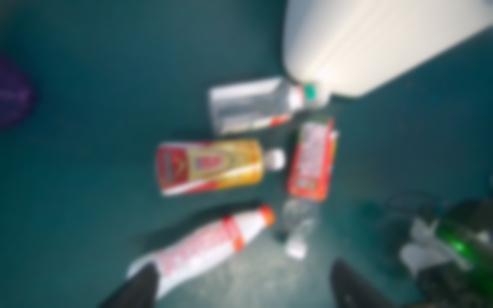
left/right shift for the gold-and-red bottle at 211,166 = 4.0 cm to the left.
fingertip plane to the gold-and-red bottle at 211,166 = 14.1 cm.
